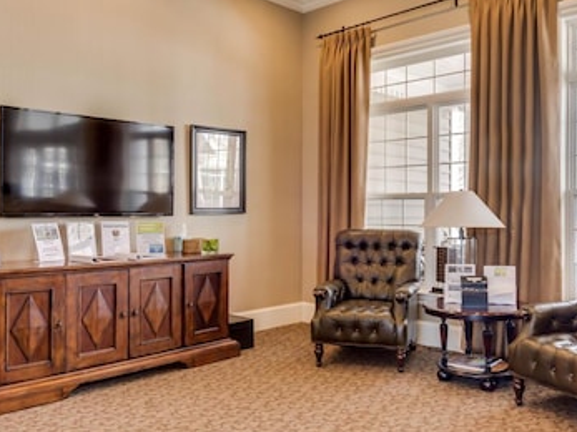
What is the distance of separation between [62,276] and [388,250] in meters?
2.56

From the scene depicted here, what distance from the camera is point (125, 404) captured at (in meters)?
3.85

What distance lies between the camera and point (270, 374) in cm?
440

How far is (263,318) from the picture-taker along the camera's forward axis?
5.96m

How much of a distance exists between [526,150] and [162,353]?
324 cm

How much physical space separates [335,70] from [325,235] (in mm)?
1706

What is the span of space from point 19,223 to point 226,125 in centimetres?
209

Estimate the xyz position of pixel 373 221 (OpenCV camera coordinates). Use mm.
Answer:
(893, 58, 5838)

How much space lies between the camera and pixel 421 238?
5.02 meters

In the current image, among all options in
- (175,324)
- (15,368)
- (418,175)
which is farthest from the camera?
(418,175)

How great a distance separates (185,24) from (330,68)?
4.96 ft

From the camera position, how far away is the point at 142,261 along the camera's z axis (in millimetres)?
4364

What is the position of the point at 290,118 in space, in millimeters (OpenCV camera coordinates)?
(32, -1065, 6167)

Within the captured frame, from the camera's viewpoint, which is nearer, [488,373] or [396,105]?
[488,373]

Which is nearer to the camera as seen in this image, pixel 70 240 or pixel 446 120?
pixel 70 240

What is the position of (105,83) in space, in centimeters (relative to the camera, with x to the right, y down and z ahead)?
(-149, -109, 479)

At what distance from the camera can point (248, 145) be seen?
229 inches

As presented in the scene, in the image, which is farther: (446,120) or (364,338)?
(446,120)

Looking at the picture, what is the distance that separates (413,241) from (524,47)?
6.00ft

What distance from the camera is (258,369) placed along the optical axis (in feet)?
14.9

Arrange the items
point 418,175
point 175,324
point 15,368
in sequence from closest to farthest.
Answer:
point 15,368
point 175,324
point 418,175

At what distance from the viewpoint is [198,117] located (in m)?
5.42

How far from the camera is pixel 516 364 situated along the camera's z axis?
11.5 ft
